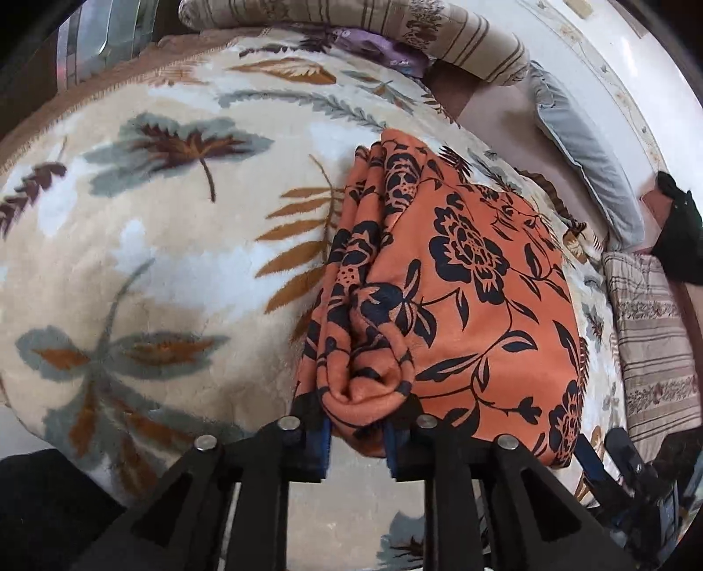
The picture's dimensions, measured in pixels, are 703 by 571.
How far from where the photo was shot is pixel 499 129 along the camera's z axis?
17.97 inches

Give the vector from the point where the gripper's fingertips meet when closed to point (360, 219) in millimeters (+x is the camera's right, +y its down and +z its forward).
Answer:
(6, -81, 17)

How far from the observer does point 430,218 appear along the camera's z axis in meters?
0.155

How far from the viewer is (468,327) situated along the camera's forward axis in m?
0.131

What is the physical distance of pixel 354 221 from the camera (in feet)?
0.514

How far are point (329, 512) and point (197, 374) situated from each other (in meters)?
0.096

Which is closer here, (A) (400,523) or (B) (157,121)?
(A) (400,523)

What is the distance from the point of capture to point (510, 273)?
168 mm

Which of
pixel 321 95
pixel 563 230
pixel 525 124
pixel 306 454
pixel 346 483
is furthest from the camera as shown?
pixel 563 230

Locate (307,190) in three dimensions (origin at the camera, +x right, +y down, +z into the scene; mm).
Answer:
(-32, -82, 186)

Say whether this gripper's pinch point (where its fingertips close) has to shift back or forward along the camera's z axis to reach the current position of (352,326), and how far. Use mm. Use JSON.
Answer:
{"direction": "back", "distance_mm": 21}

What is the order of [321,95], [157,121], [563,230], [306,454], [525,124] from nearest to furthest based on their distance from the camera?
[306,454] < [157,121] < [321,95] < [525,124] < [563,230]

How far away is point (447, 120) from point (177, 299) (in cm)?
56.9

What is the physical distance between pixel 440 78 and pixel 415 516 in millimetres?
726

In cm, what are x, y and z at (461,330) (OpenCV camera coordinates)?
(5.6, 1.5, 12.9)

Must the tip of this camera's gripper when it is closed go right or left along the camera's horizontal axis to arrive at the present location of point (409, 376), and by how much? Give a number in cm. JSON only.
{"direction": "right", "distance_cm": 2.1}

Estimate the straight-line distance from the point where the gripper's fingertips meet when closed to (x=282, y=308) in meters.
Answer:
0.048

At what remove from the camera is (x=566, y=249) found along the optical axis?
1.533ft

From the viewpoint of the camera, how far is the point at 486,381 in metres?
0.124

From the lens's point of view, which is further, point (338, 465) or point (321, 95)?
point (321, 95)

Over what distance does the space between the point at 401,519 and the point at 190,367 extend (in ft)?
0.470

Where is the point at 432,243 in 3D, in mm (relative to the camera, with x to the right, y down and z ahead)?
(46, -32, 145)

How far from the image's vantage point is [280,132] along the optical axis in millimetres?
205

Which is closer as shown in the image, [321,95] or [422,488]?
[422,488]

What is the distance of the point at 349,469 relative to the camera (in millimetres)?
121

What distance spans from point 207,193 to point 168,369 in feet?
0.364

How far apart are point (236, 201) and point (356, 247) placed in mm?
87
